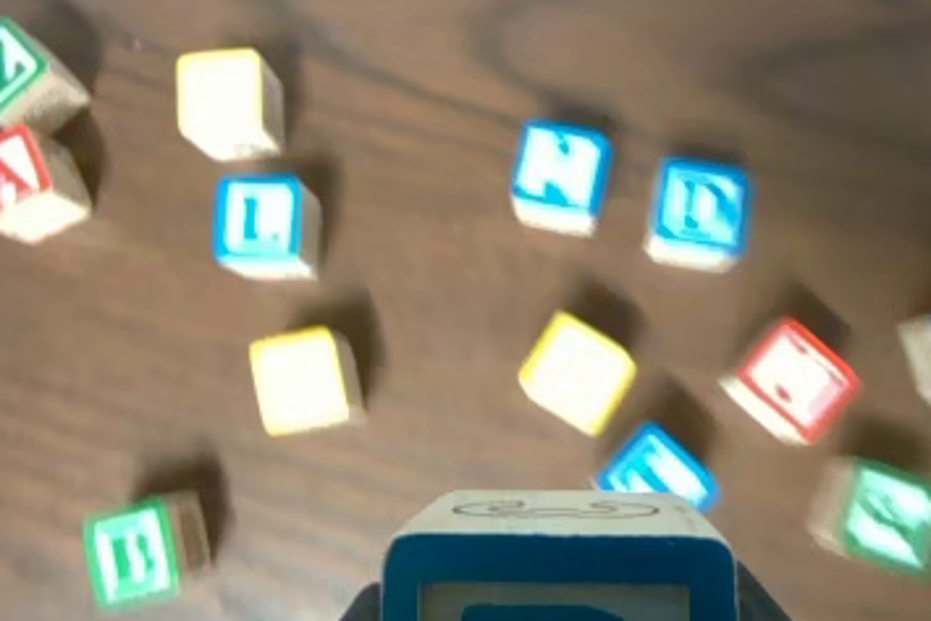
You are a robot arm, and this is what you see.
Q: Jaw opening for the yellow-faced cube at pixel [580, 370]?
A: 3.4 cm
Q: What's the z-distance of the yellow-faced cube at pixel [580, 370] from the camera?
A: 29.6 cm
